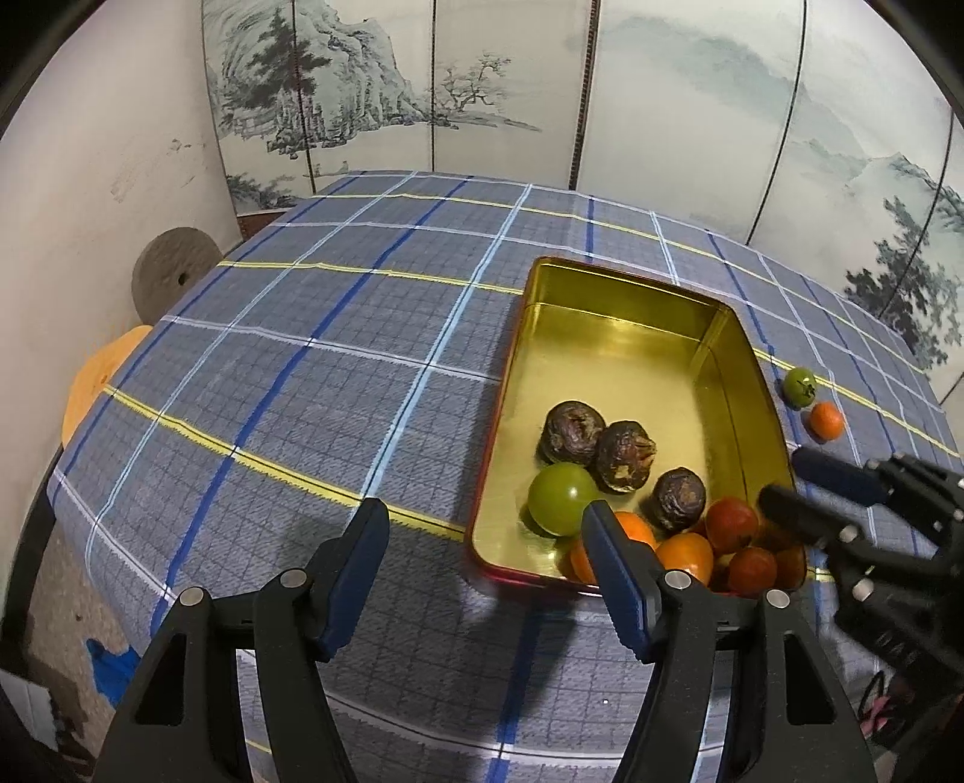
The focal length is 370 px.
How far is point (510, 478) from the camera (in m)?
0.206
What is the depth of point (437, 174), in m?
0.552
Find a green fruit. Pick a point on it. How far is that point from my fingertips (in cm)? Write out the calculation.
Where the fingertips would meet: at (482, 503), depth ≈ 13.1 cm
Green fruit: at (564, 488), depth ≈ 16.7 cm
Forward = object depth − fingertip depth = 16.7 − 13.1 = 3.6 cm
Right of the fingertips ≈ 3.8 cm
Down from the fingertips ≈ 0.3 cm
Straight-line distance = √(forward² + right² + down²) = √(3.6² + 3.8² + 0.3²) = 5.2 cm
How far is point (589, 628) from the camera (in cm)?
15.5
